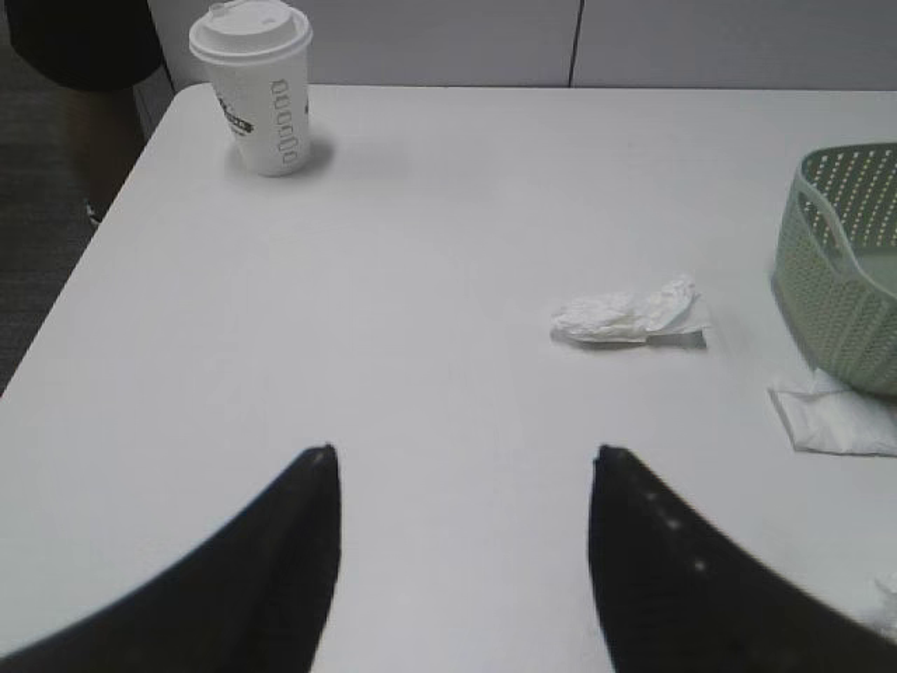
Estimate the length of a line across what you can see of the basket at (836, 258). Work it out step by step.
Actual span: about 15.3 cm
Edge pixels: (835, 147), (835, 375)
Span in pixels = 375 - 147 = 228 px
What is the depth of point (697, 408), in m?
0.428
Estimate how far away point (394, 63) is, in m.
0.682
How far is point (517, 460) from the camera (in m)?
0.401
